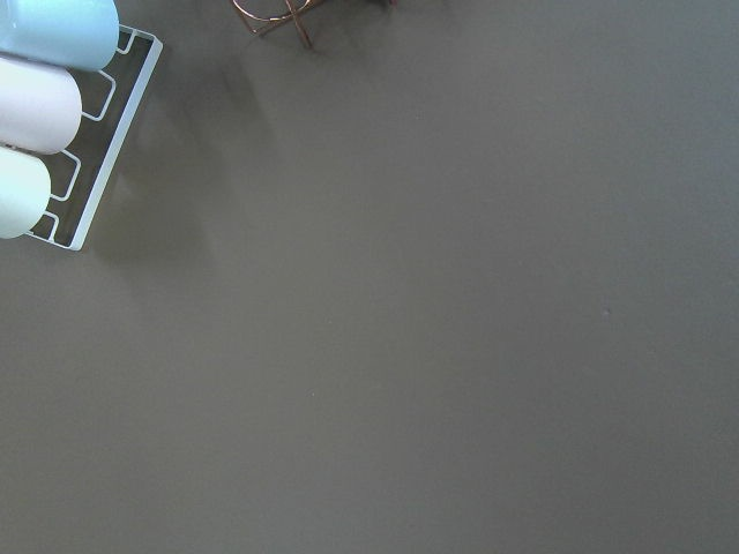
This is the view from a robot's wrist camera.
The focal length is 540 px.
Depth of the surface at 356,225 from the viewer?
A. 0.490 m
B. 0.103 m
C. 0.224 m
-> A
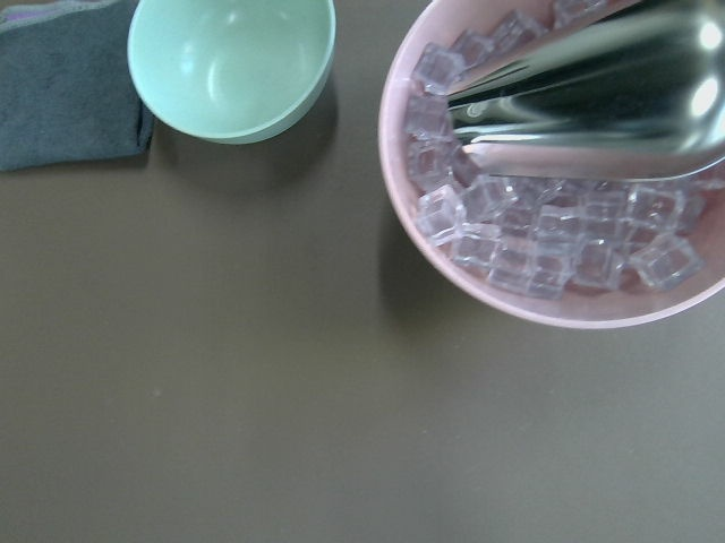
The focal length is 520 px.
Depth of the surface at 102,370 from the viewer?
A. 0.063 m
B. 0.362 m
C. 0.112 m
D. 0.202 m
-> B
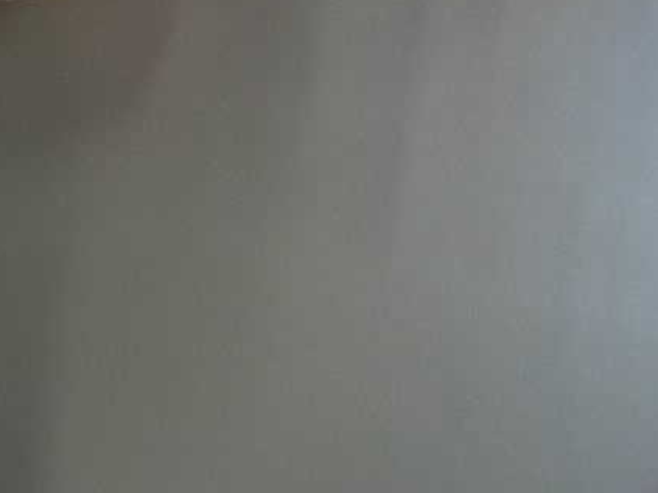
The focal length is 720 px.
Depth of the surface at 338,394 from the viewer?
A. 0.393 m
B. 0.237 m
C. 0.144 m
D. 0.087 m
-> A
